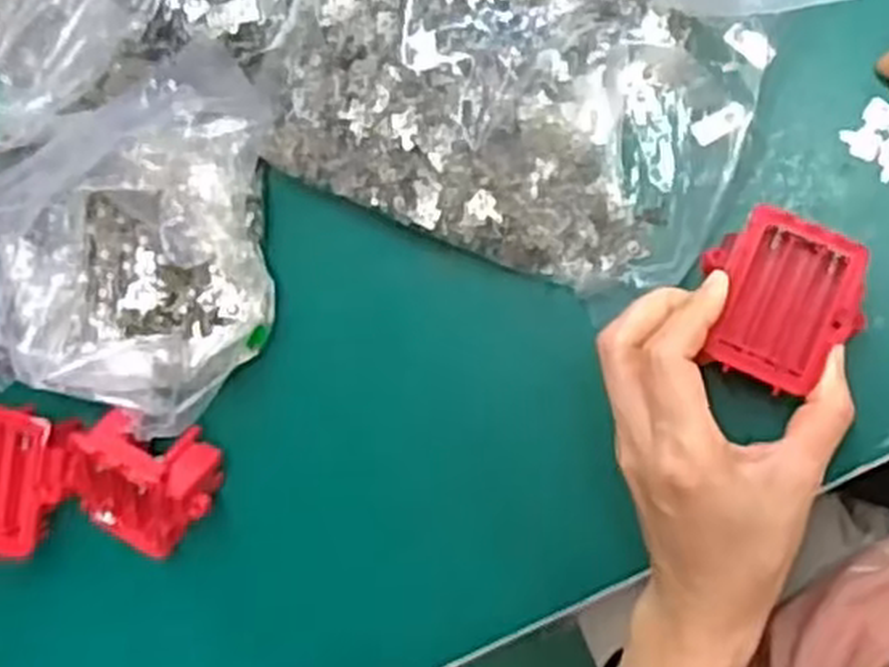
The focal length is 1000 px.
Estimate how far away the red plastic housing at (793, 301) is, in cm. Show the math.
Edges: (780, 208), (780, 395)
Real size: about 7.4 cm
Size in pixels = 395 - 208 = 187 px
Depth = focal length * real size / size in pixels = 1000 * 7.4 / 187 = 39.6 cm
